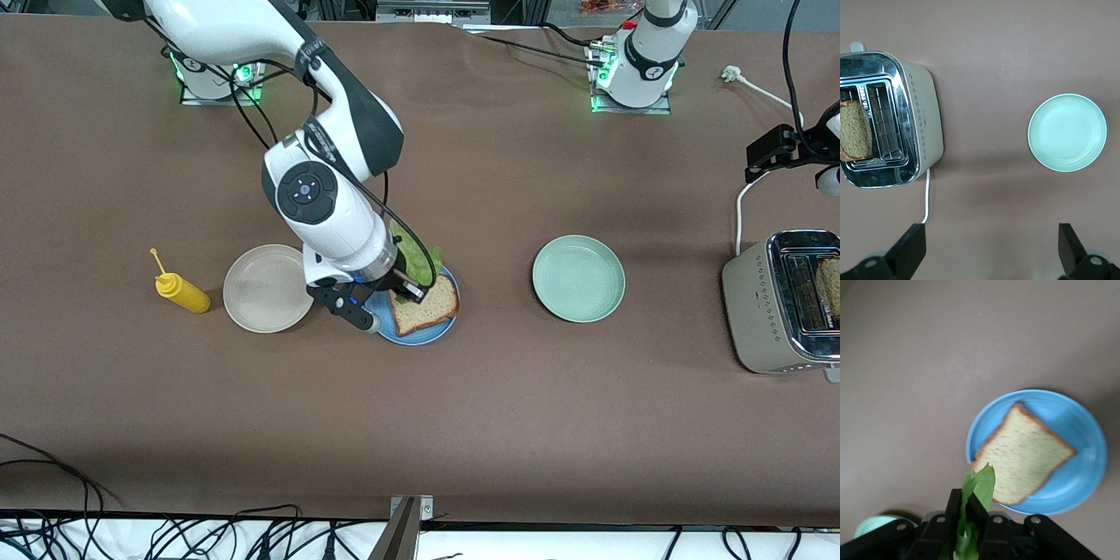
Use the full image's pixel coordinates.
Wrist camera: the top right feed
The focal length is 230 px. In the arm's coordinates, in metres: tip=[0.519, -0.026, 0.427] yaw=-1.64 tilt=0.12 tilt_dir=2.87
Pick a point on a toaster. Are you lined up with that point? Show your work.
Toaster: pixel (918, 117)
Where the gripper would land: (1007, 132)
Offset right in the image ≈ -0.166 m
Offset up in the image ≈ 0.058 m
Image right, in the arm's axes = (cos(yaw), sin(yaw)) = (cos(-1.64), sin(-1.64)) = (-0.069, -0.998)
Image up, in the arm's axes = (-sin(yaw), cos(yaw)) = (0.998, -0.069)
Move = offset right × image right + offset up × image up = -0.166 × (-0.069, -0.998) + 0.058 × (0.998, -0.069) = (0.069, 0.162) m
Goal = tip + move = (0.519, -0.026) + (0.069, 0.162) = (0.588, 0.136) m
Length of the move = √(0.069² + 0.162²) = 0.176 m
Lined up (within 0.02 m)? 0.176 ≥ 0.02, so no
